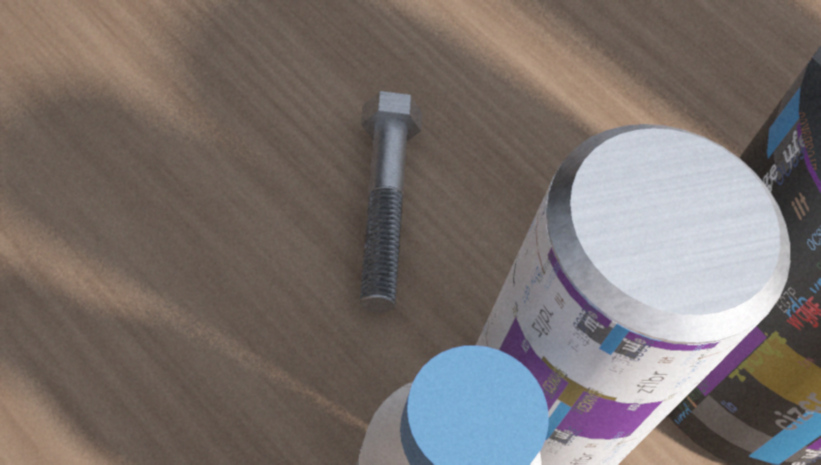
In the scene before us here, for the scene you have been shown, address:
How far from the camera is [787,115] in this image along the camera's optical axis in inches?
10.02

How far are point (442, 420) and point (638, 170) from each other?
0.067 metres

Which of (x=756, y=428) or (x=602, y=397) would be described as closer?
(x=602, y=397)

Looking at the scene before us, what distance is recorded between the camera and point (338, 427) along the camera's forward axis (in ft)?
1.075

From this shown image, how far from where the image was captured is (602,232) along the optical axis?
0.708 feet

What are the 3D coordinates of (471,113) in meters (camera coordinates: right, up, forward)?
(0.023, 0.044, 0.394)

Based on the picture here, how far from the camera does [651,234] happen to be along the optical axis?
0.712 ft

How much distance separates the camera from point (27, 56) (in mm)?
381

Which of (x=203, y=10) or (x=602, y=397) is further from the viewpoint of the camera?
(x=203, y=10)

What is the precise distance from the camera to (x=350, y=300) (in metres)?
0.350

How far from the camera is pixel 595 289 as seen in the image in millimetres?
212

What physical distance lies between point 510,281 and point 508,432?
4.5 cm

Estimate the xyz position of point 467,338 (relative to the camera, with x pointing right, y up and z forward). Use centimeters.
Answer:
(1.9, -3.5, 34.8)

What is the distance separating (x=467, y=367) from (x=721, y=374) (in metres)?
0.109

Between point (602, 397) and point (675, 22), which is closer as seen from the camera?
point (602, 397)

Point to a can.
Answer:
[636,284]

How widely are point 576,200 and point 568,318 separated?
0.025 meters

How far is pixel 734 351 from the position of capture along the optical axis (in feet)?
0.956
